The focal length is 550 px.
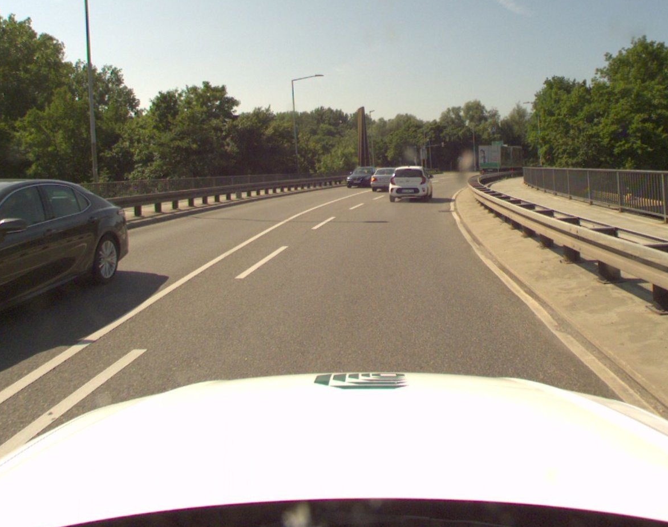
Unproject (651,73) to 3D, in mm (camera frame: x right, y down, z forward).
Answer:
(39854, -23154, 64917)

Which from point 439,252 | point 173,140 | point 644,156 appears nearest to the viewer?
point 439,252

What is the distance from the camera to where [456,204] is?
20855 mm

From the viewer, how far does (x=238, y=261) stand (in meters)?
9.51

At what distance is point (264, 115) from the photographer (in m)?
47.1

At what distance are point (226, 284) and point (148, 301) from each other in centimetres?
119

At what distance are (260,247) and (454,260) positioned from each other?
389 cm

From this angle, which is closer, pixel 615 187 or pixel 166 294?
pixel 166 294

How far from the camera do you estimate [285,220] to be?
1595cm

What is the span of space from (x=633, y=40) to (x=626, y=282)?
74855 millimetres

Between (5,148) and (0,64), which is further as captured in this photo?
(0,64)

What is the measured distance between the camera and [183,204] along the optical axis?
901 inches

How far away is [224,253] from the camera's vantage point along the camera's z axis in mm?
10296

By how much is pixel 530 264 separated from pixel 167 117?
4086 centimetres

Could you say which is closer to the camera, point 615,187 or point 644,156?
point 615,187

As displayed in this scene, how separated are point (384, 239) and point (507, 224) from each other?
118 inches

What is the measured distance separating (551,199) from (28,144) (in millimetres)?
43842

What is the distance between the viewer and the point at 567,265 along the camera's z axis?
755 cm

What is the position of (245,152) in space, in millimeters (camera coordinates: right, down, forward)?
(-6731, -8335, 41536)

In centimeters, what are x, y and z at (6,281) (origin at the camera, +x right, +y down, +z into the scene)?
(-322, 15, 569)

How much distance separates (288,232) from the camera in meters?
13.3

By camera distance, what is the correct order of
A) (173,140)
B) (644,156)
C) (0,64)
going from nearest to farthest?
(173,140)
(644,156)
(0,64)

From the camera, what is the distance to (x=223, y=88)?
4526cm
